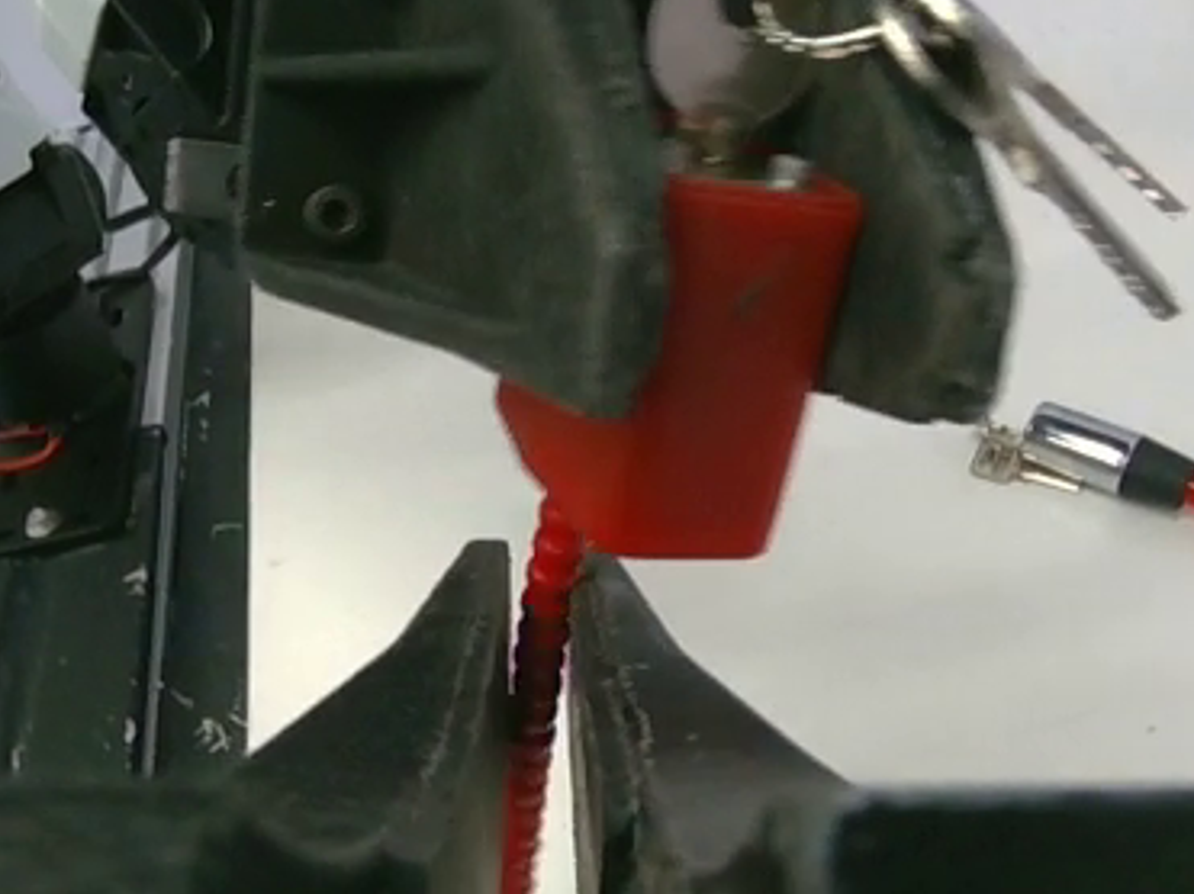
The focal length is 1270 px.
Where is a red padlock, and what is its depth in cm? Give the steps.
Position in the image: (674, 480)
Edge pixels: (608, 553), (717, 179)
Size in the image = √((717 − 608)² + (553 − 179)²) = 390 px
True size ≈ 2.7 cm
Depth = focal length × true size / size in the image = 1270 × 2.7 / 390 = 8.8 cm
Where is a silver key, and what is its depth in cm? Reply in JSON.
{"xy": [722, 78], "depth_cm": 9.4}
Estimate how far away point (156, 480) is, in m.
0.570
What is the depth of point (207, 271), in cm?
69.5
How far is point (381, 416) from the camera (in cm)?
57.8
